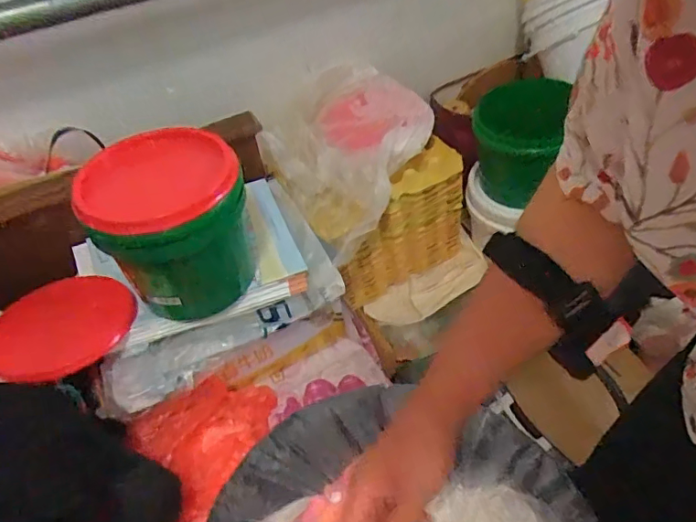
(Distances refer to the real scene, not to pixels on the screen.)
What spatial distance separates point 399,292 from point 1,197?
688 mm

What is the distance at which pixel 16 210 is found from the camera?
0.707 metres

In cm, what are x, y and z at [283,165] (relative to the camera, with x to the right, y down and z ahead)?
(-11.0, -16.5, 88.0)

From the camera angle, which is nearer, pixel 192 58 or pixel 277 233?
pixel 277 233

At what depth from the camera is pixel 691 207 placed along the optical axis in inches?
10.75

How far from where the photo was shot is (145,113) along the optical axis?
0.956 meters

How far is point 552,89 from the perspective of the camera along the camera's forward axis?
2.866ft

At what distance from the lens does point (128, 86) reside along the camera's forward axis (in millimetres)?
883

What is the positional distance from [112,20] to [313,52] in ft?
1.376

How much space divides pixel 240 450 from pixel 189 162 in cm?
38.2

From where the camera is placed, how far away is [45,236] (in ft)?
2.414

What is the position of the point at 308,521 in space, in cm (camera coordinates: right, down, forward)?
(-3.9, 26.1, 51.0)

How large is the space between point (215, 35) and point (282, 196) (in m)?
0.308

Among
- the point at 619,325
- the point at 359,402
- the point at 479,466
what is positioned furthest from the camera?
the point at 359,402

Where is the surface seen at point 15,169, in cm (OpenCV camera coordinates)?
(-48.7, -13.4, 75.5)

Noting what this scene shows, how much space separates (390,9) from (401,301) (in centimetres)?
60.8

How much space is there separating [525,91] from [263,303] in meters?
0.581

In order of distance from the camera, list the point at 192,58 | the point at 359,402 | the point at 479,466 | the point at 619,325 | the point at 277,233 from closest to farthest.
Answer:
1. the point at 619,325
2. the point at 479,466
3. the point at 359,402
4. the point at 277,233
5. the point at 192,58

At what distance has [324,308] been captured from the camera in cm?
74.0

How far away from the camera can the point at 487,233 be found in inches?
41.50

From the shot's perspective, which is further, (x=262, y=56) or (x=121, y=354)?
(x=262, y=56)

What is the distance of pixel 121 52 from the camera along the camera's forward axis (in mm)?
811

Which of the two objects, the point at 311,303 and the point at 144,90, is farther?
the point at 144,90
